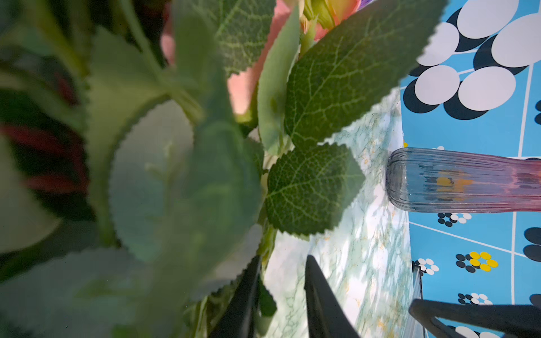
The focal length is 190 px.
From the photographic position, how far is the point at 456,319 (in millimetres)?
139

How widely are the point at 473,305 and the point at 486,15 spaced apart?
19.24 inches

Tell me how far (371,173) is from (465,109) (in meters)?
0.319

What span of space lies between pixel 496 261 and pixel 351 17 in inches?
25.77

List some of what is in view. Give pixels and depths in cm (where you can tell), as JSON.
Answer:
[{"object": "ribbed vase", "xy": [457, 181], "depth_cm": 27.0}, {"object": "leaves", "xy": [177, 182]}]

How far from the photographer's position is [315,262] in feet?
0.285

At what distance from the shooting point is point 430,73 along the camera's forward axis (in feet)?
1.420

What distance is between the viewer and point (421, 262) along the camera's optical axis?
0.544 metres

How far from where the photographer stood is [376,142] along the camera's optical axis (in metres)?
0.297

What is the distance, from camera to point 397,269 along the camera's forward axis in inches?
14.75

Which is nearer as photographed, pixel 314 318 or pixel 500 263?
pixel 314 318

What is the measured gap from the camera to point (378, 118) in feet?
0.995

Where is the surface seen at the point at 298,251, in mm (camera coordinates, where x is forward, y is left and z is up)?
(156, -16, -72)

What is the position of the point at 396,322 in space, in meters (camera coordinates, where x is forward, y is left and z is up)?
(0.371, -0.229, -0.301)

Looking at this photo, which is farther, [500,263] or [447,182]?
[500,263]

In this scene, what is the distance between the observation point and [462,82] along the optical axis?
0.401 metres

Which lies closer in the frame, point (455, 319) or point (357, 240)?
point (455, 319)

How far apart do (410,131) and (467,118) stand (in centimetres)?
10.6
